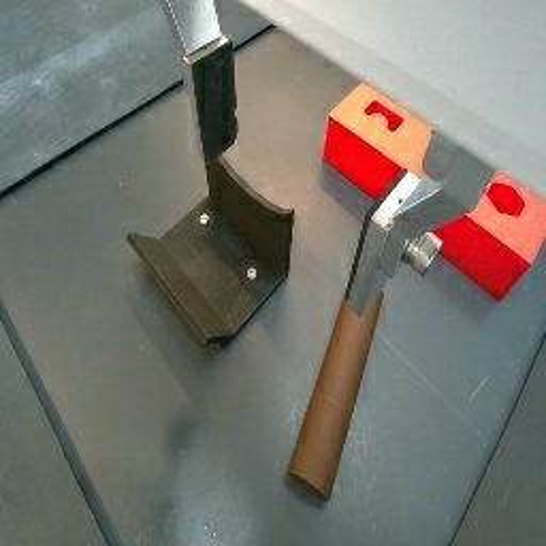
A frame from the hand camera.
I want the one farther from the camera, the spot at pixel [86, 193] or the spot at pixel [500, 459].
spot at pixel [86, 193]
From the spot at pixel [291, 265], how far is the fixture at pixel [216, 265] (inches)? Digits only.
3.1
I'd like the distance from the camera to the fixture at pixel [216, 265]. Use inches. Digits only.
13.5
distance camera the spot at pixel [156, 182]
Use inches. Digits only.
15.8
Compute the depth of the spot at pixel [92, 261] in camera coordinates. Use inches. Digits only.
13.8
What distance is the spot at pixel [438, 397] from the camera at (inches)? Digits only.
11.5
What's the distance from my viewpoint to the spot at pixel [88, 506] (inches)? Digits only.
9.9
Could you estimate how far the spot at pixel [291, 265] is from the camera (inches)? Digits only.
13.8
